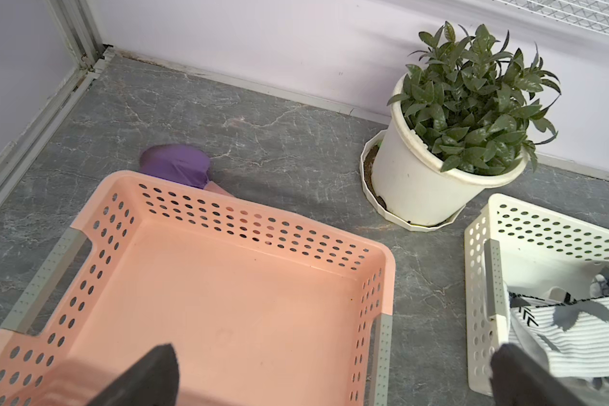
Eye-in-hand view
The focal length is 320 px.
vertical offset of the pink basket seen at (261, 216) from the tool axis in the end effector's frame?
The TCP, moving up or down in the gripper frame to center on the pink basket seen at (261, 216), needs to go 98 mm down.
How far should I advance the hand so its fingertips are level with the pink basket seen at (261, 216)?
Along the tool axis, the pink basket seen at (261, 216) sits beyond the tool tip by 227 mm.
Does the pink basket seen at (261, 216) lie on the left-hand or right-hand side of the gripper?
Measured against the claw, the pink basket seen at (261, 216) lies left.
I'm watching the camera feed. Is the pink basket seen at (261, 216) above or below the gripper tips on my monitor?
In the photo, the pink basket seen at (261, 216) is above the gripper tips.
